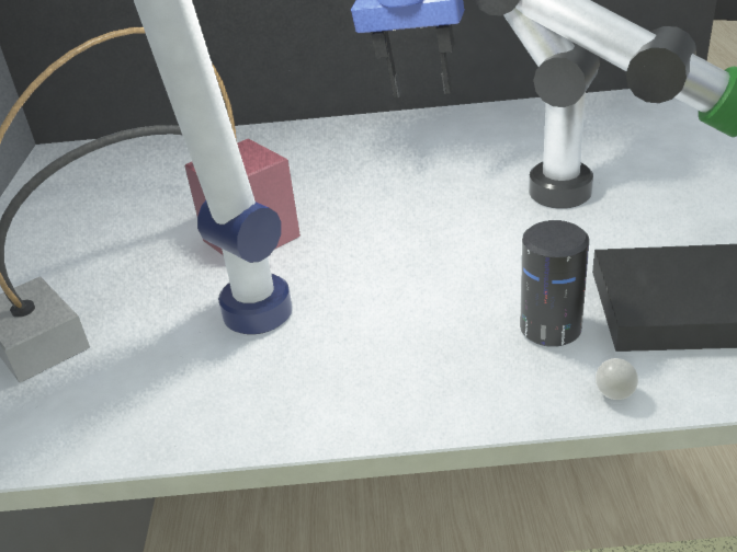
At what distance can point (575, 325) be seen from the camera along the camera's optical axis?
0.838m

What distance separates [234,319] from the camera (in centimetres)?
90.2

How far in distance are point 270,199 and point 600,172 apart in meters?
0.475

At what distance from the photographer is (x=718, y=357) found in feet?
2.676

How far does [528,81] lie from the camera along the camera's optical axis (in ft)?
4.442

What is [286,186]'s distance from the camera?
1.022m

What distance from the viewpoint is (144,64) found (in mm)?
1314

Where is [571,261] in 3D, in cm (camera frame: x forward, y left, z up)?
(78.4, -19.8, 1.4)

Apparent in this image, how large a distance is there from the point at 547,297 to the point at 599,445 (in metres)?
0.153

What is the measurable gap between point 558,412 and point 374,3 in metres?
0.519

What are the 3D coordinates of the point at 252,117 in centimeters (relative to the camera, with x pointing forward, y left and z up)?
(137.4, 19.7, 26.9)

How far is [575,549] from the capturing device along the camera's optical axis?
5.420 feet

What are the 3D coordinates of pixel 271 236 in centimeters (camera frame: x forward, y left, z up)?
(86.6, 10.4, 4.3)

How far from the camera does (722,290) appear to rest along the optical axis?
0.849 metres

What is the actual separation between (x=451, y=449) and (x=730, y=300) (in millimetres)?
341

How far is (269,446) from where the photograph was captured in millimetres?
772

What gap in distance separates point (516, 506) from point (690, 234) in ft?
3.081
